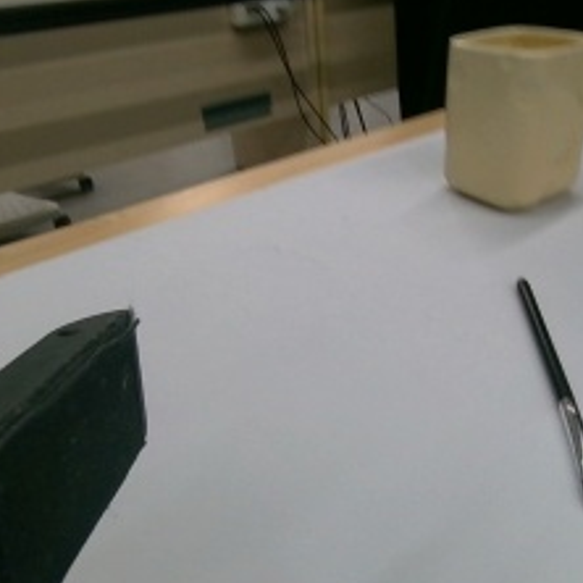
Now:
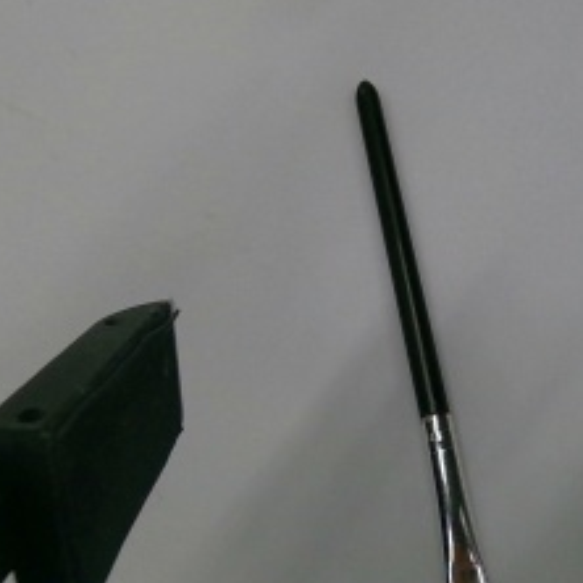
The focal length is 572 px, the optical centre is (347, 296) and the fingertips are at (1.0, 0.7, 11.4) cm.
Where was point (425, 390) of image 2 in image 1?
[560, 386]
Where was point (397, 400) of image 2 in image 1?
[535, 401]
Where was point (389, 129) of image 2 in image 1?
[538, 301]
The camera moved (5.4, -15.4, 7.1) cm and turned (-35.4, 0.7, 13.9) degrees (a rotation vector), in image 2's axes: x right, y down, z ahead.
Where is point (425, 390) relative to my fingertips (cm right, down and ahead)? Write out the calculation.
In image 1: (560, 386)
Lens distortion: small
Corrected for the turn = (560, 386) rotated by (35.4, -0.7, -13.9) degrees = (550, -49)
Parallax in y = -49 - 390 = -439 px
Pixels from centre = -49 - 296 = -345 px
Depth = (focal length * move down - pixels from centre * move ahead) / parallax = (572 * (-15.4) - (-345) * 7.1) / (-439) = (-8808.8 - (-2449.5)) / (-439) = -6359.3 / (-439) = 14.5 cm
Right of the camera = (x - centre x) * depth / focal length = (425 - 347) * 14.5 / 572 = 2.0 cm
Down from the camera = (y - centre y) * depth / focal length = (390 - 296) * 14.5 / 572 = 2.4 cm
From the fingertips = (right, down, depth) - fingertips = (2.0, 2.4, 14.5) - (1.0, 0.7, 11.4) = (1.0, 1.7, 3.1) cm
If I closed now, would that point be between the fingertips? no
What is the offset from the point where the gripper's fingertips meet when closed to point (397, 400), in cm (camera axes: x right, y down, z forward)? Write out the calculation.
In image 1: (535, 401)
Lens distortion: small
Corrected for the turn = (535, 401) rotated by (35.4, -0.7, -13.9) degrees = (522, -23)
Parallax in y = -23 - 400 = -423 px
Pixels from centre = -23 - 296 = -319 px
Depth = (focal length * move down - pixels from centre * move ahead) / parallax = (572 * (-15.4) - (-319) * 7.1) / (-423) = (-8808.8 - (-2264.9)) / (-423) = -6543.9 / (-423) = 15.5 cm
Right of the camera = (x - centre x) * depth / focal length = (397 - 347) * 15.5 / 572 = 1.4 cm
Down from the camera = (y - centre y) * depth / focal length = (400 - 296) * 15.5 / 572 = 2.8 cm
From the fingertips = (right, down, depth) - fingertips = (1.4, 2.8, 15.5) - (1.0, 0.7, 11.4) = (0.4, 2.1, 4.1) cm
If I closed now, would that point be between the fingertips? no
